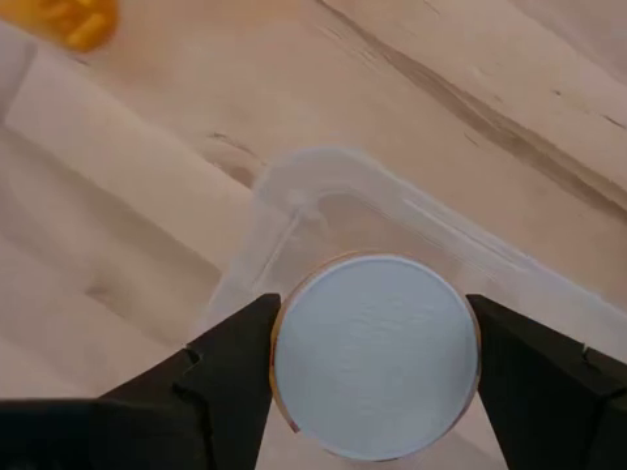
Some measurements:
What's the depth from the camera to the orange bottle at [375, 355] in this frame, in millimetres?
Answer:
89 mm
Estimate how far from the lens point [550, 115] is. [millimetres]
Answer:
190 mm
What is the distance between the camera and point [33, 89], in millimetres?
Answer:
212 mm
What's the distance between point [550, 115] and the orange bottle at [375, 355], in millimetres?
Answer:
162 mm
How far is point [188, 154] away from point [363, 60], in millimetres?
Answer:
94 mm
